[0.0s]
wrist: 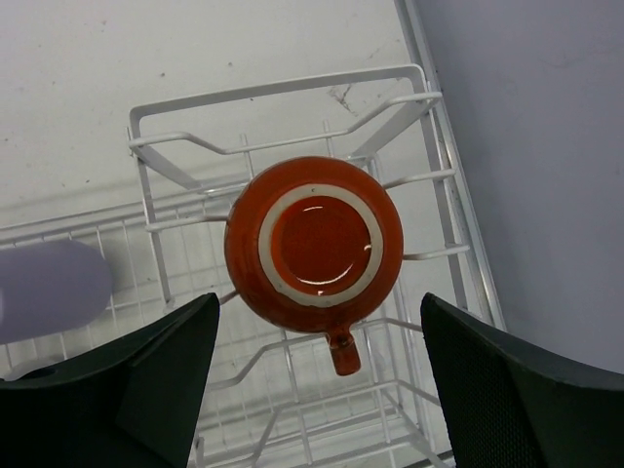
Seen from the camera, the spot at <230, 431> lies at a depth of 42.8 cm.
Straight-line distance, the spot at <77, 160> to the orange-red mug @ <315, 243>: 37.2 cm.
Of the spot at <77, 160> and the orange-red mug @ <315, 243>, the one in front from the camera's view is the orange-red mug @ <315, 243>.
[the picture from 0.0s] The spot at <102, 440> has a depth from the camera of 6.8 cm.
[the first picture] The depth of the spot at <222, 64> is 43.1 cm.
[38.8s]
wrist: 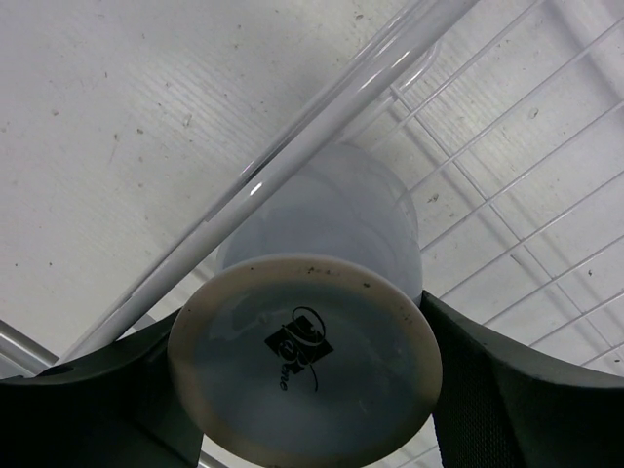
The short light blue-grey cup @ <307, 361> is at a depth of 9.5 cm.
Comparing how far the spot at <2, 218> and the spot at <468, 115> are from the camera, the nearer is the spot at <468, 115>.
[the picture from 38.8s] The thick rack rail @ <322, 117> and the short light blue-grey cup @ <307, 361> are 14.3 cm apart.
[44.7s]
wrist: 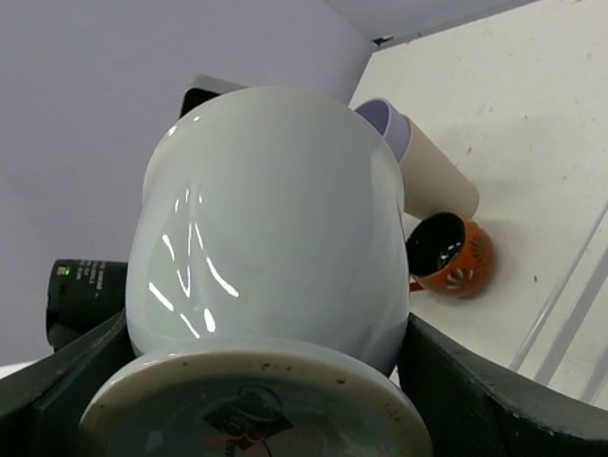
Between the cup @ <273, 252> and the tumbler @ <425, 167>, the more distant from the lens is the tumbler.
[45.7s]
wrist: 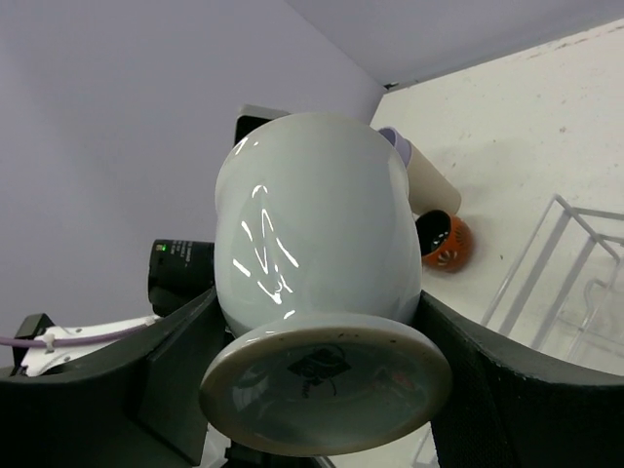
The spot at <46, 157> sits 64.0 cm from the camera.
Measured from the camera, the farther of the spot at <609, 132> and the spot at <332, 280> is the spot at <609, 132>.
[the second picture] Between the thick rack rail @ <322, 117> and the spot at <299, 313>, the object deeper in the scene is the thick rack rail @ <322, 117>.
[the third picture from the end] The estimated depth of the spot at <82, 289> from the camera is 25.9 cm.
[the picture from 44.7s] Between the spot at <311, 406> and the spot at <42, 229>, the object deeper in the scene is the spot at <42, 229>.
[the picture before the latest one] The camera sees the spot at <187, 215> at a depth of 11.8 cm.
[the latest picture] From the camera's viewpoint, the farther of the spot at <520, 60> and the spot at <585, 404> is the spot at <520, 60>.
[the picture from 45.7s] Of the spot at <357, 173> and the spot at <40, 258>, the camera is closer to the spot at <357, 173>.
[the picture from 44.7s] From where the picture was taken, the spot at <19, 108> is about 68.0 cm away.
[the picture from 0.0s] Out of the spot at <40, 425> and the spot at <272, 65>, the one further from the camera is the spot at <272, 65>.
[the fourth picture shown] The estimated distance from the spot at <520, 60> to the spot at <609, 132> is 22.6 cm.
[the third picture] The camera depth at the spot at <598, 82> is 52.6 cm.
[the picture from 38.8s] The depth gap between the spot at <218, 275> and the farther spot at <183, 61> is 11.3 cm.
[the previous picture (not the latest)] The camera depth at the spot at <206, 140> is 13.3 cm.
